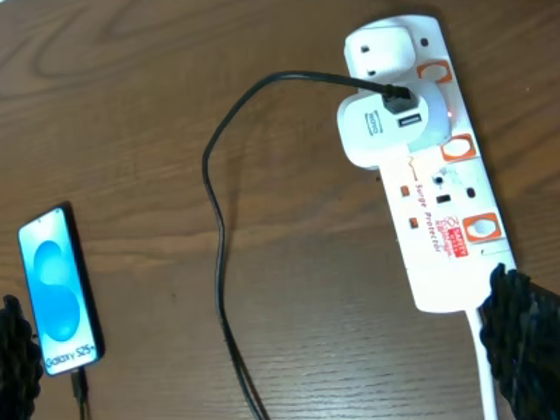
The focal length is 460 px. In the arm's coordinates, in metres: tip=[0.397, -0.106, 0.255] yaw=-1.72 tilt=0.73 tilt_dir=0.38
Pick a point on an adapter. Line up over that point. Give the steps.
Adapter: at (376, 132)
Going straight down, the gripper lands at: (394, 274)
Gap right in the picture ≈ 0.000 m
Gap up in the picture ≈ 0.091 m
Picture right, in the arm's axes = (cos(yaw), sin(yaw)) = (cos(-1.72), sin(-1.72)) = (-0.149, -0.989)
Picture up, in the arm's axes = (-sin(yaw), cos(yaw)) = (0.989, -0.149)
Move = gap right × picture right + gap up × picture up = 0.000 × (-0.149, -0.989) + 0.091 × (0.989, -0.149) = (0.090, -0.014) m
Target = tip + move = (0.397, -0.106) + (0.090, -0.014) = (0.487, -0.120) m
Length of the move = √(0.090² + (-0.014)²) = 0.091 m
Lined up already (within 0.02 m)? 0.091 ≥ 0.02, so no
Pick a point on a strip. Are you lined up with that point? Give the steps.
Strip: at (444, 217)
Going straight down, the gripper lands at: (394, 274)
Gap right in the picture ≈ 0.037 m
Gap up in the picture ≈ 0.039 m
Picture right, in the arm's axes = (cos(yaw), sin(yaw)) = (cos(-1.72), sin(-1.72)) = (-0.149, -0.989)
Picture up, in the arm's axes = (-sin(yaw), cos(yaw)) = (0.989, -0.149)
Move = gap right × picture right + gap up × picture up = 0.037 × (-0.149, -0.989) + 0.039 × (0.989, -0.149) = (0.033, -0.042) m
Target = tip + move = (0.397, -0.106) + (0.033, -0.042) = (0.430, -0.148) m
Length of the move = √(0.033² + (-0.042)²) = 0.053 m
Lined up (within 0.02 m)? 0.053 ≥ 0.02, so no
